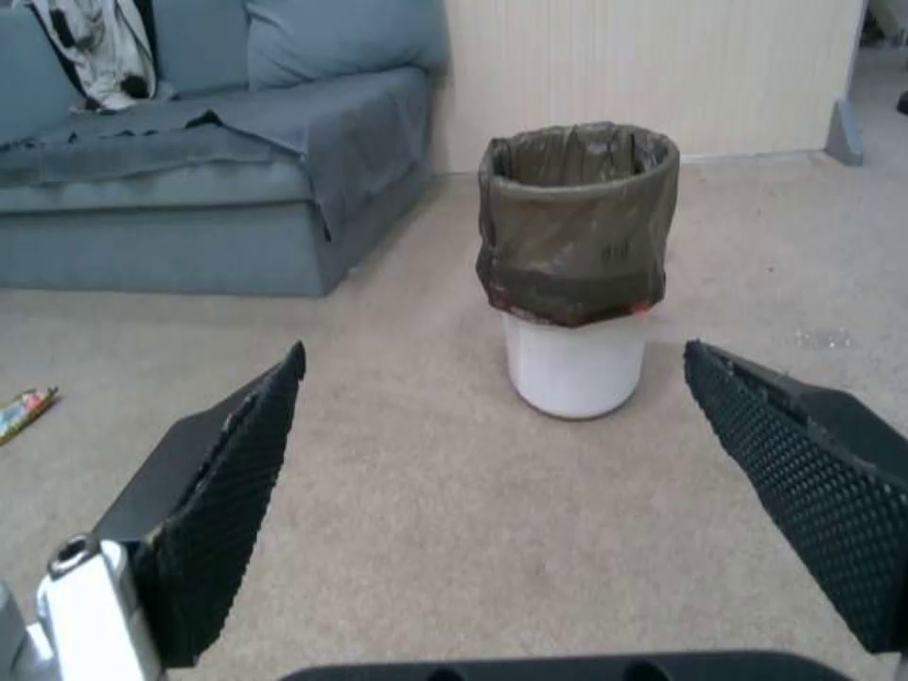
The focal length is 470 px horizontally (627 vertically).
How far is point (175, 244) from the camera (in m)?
1.066
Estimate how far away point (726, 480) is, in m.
0.539
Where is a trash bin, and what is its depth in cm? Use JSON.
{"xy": [578, 200], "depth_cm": 51.4}
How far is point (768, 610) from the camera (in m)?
0.424
